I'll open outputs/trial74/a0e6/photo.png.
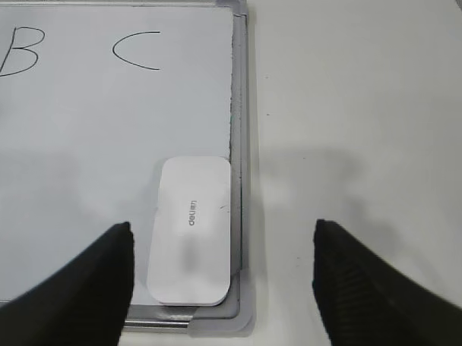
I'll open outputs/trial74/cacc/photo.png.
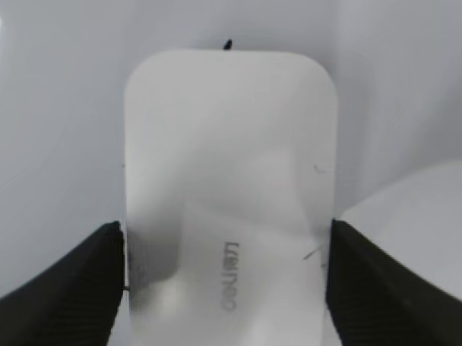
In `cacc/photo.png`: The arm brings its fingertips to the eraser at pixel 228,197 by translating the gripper 2 millimetres right, 21 millimetres up and 5 millimetres back.
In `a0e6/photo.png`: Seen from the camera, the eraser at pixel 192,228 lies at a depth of 295 millimetres.
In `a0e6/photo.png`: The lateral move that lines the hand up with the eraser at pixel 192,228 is 22 millimetres left.
